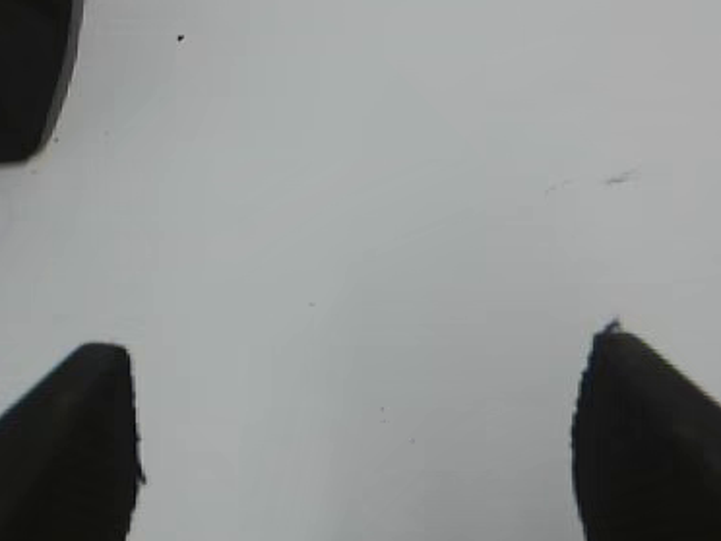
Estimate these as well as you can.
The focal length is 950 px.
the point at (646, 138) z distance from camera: 0.38 m
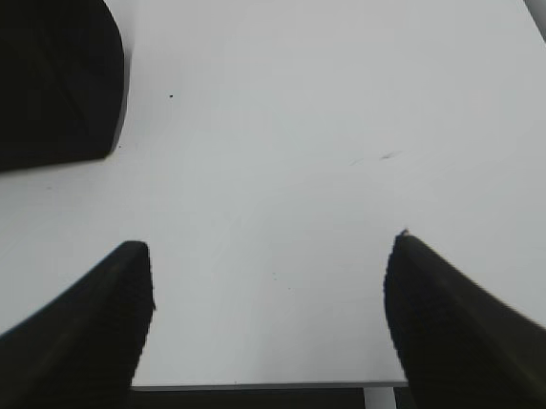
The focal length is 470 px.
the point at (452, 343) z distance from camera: 0.09 m
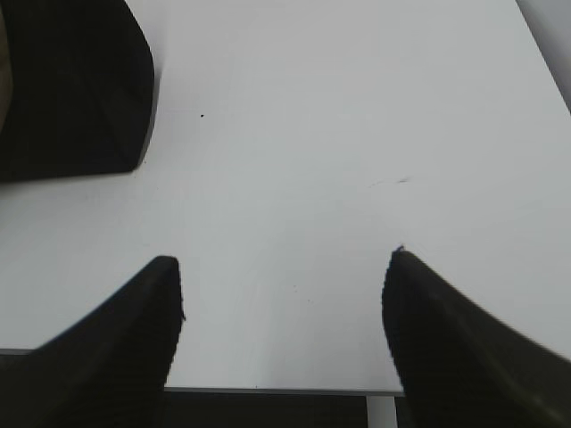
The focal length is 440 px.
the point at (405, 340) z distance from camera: 0.10 m
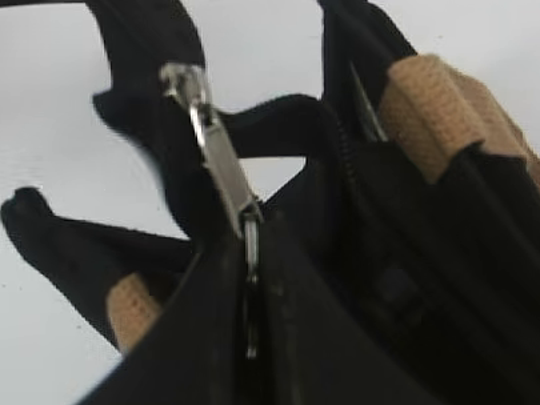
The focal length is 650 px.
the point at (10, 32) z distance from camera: 0.42 m
